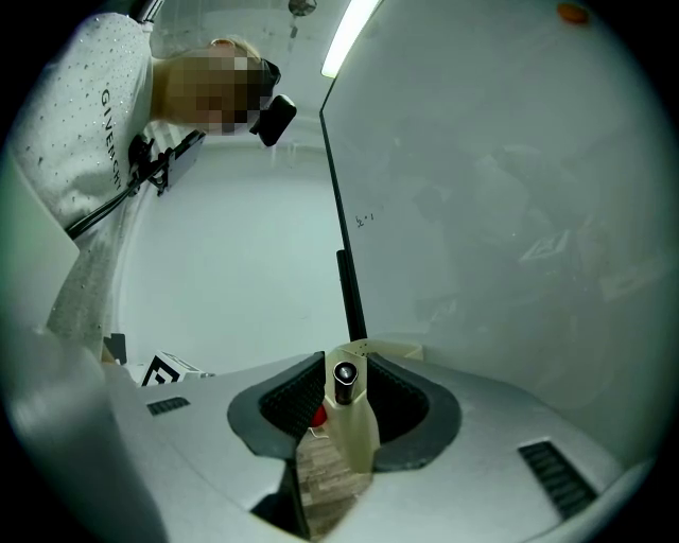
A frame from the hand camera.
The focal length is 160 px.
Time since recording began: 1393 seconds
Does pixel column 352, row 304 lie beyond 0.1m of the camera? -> Yes
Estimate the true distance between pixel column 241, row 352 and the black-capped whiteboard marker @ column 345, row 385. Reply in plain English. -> approx 1.61m
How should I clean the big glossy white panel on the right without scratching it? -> Wipe it gently with a soft, clean cloth and avoid anything abrasive.
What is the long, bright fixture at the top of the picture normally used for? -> It is normally used to light up the room.
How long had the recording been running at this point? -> It had been running for 1393 seconds.
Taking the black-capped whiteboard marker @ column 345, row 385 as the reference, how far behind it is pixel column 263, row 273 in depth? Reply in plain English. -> Around 1.42m, I think.
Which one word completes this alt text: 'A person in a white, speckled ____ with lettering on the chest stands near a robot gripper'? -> Shirt
